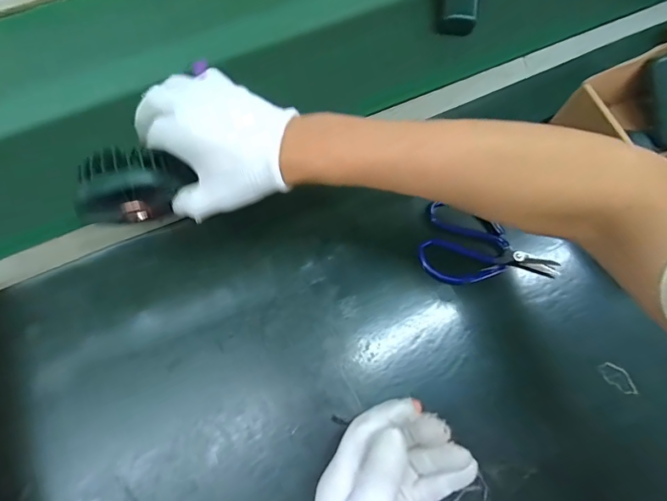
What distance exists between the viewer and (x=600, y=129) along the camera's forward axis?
378 mm

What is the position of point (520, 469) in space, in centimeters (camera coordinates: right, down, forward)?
(14.7, 17.4, 34.5)

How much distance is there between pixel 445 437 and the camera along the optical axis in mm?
299

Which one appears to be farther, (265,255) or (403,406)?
(265,255)

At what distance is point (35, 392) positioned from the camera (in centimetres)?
33.2

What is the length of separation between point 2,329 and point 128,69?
0.511 meters

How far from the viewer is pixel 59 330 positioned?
0.352m

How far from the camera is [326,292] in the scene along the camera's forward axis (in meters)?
0.376

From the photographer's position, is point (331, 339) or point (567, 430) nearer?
point (331, 339)

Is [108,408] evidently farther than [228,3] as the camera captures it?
No

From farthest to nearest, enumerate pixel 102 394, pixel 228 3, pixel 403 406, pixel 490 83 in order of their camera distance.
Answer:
pixel 228 3 → pixel 490 83 → pixel 102 394 → pixel 403 406

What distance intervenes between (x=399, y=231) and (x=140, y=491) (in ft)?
1.033

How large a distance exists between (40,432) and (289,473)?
0.697ft

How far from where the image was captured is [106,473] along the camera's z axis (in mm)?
318

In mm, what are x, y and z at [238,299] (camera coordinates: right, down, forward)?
(-91, 46, 372)

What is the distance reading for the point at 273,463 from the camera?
32.9 cm

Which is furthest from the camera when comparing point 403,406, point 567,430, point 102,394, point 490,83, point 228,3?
point 228,3

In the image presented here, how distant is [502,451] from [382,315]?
0.140 metres

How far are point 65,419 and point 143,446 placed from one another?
0.236 feet

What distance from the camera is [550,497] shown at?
40.2cm

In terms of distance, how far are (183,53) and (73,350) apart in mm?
531

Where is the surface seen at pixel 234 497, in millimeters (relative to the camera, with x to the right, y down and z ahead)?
(-80, 194, 319)

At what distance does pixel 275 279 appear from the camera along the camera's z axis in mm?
378
